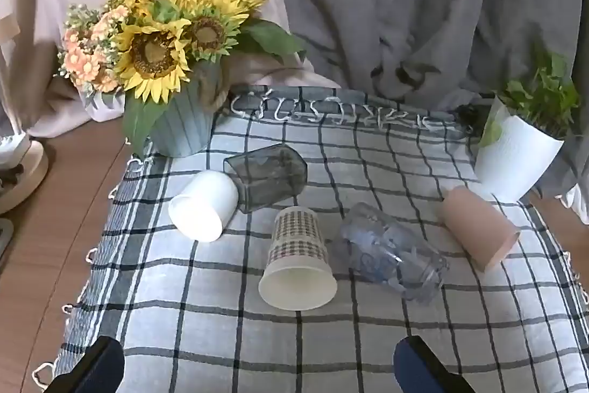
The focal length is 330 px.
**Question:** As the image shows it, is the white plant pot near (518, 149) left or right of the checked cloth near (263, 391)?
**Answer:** Right

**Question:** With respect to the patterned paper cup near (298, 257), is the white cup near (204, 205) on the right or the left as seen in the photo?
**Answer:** Left

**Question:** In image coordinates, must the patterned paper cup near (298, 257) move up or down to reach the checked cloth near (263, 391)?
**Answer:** Down

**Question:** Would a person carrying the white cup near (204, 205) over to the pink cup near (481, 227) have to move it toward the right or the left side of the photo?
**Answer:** Right

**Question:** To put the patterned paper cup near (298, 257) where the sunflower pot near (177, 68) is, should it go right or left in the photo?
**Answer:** Left

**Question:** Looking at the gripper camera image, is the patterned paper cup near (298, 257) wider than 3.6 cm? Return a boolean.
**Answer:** True

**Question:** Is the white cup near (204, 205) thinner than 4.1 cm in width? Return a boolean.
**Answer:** False

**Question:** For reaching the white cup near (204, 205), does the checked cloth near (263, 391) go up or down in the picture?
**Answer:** Up

